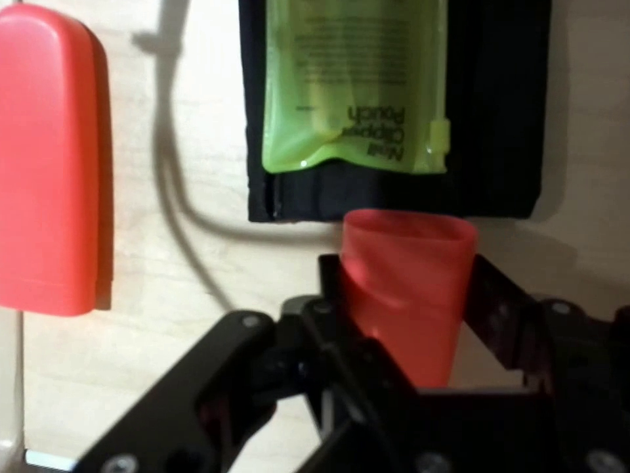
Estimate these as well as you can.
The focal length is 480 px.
Input: Distance between the green pouch near (354, 85) and point (211, 46) please
[cm] Return JSON.
Output: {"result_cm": 6.3}
Input: Is the green pouch near (354, 85) more distant from the camera than 20 cm? Return JSON.
Output: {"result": false}
Input: please estimate depth for point (171, 285)
[cm] Return JSON.
Output: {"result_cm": 20.5}
Input: What's the depth of the black case near (315, 194) in this frame in cm? Return JSON.
Output: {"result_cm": 16.4}
